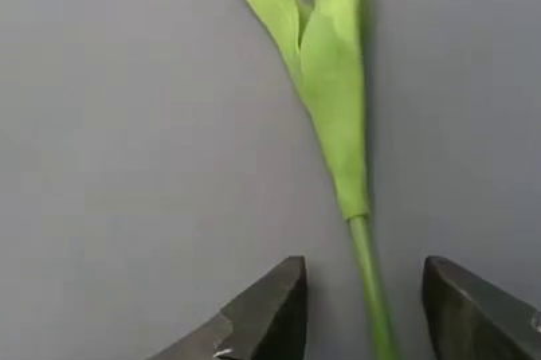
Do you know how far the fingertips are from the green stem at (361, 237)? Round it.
1 cm

